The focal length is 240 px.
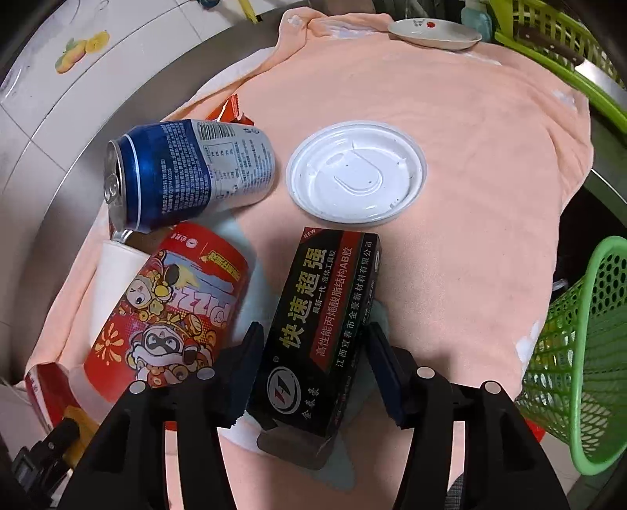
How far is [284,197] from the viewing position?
0.178 meters

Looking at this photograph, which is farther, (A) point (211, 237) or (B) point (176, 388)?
(A) point (211, 237)

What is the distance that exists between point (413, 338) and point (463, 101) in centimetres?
24.0

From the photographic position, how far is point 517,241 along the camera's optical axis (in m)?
0.113

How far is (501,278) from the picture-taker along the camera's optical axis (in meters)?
0.110

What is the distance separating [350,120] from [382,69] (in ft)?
0.453

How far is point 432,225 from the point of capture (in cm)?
13.6

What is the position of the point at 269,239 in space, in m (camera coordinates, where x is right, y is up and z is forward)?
(-0.030, 0.020, 0.167)

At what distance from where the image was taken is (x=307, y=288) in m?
0.117

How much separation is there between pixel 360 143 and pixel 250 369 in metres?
0.168

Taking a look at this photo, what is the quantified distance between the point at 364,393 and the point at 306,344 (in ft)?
0.143

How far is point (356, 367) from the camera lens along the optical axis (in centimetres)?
11.8

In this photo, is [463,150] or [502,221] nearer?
[502,221]

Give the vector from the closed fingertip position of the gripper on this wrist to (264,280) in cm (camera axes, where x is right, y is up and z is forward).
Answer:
(-3.3, 2.8, 2.6)

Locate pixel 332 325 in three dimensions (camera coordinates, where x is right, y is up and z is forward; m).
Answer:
(0.009, -0.026, 0.106)

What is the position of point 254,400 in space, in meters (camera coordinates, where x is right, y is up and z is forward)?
(-0.029, -0.066, 0.103)

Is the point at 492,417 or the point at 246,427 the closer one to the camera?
the point at 492,417

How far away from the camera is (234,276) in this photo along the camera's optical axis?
0.130 metres

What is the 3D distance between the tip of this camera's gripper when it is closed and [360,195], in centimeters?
9.2

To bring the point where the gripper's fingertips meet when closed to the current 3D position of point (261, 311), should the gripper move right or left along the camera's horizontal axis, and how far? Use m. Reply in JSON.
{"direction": "left", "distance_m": 0.033}

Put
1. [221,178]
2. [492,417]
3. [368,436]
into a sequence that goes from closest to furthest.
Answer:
[492,417] → [368,436] → [221,178]

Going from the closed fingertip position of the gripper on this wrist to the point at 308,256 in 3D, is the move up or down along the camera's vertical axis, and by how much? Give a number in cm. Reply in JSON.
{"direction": "up", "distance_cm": 4.2}

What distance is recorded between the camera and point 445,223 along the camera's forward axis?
0.438 ft

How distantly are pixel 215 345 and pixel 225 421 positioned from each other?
0.192 ft

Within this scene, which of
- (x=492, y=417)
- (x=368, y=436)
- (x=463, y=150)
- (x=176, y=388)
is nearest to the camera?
(x=492, y=417)

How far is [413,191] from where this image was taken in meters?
0.139

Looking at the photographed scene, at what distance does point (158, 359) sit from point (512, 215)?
0.222 m
